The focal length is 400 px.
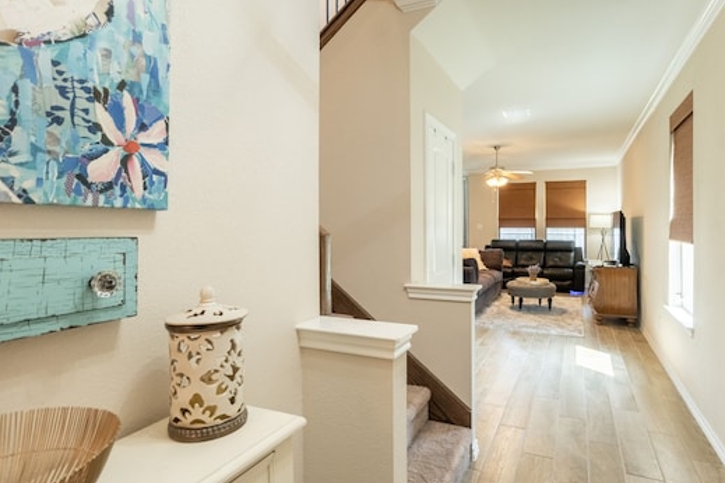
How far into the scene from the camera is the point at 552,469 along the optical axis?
2151mm

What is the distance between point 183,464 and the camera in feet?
2.48

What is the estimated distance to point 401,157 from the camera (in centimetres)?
261

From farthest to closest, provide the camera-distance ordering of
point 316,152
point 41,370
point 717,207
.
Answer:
point 717,207
point 316,152
point 41,370

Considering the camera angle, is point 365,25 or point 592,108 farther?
point 592,108

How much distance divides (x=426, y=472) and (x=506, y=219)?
8429mm

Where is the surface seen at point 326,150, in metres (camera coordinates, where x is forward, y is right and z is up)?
(2.88, -0.25, 0.65)

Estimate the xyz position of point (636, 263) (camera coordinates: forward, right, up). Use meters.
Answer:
(5.37, 3.88, -0.30)

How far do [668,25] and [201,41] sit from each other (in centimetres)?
323

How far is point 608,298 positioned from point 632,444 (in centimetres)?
338

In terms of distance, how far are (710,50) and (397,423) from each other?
3.03m

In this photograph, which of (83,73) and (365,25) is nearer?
(83,73)

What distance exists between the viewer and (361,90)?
9.00 feet

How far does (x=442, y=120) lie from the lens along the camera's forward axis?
314cm

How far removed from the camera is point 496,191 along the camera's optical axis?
967 cm

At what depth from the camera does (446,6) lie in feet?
8.30

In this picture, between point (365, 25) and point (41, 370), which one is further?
point (365, 25)

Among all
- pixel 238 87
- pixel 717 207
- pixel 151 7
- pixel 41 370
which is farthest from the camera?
pixel 717 207

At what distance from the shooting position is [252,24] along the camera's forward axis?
1.21m

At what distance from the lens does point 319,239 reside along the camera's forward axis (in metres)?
1.62

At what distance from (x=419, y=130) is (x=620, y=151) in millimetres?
6322

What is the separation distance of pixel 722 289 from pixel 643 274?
3.18 meters

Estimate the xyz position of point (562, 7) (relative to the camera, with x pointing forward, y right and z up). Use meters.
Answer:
(2.56, 1.33, 1.55)
